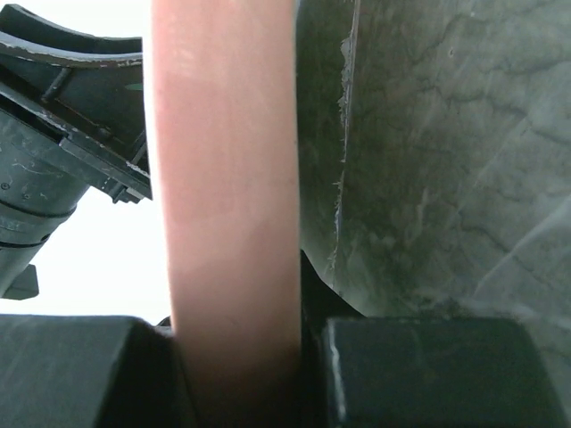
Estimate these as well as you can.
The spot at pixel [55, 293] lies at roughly 67 cm from the camera.
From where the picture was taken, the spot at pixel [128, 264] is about 72 cm away.
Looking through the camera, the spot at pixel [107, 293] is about 71 cm away.
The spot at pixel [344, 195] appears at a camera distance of 14 cm.
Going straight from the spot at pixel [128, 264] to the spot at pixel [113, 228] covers 8 cm.
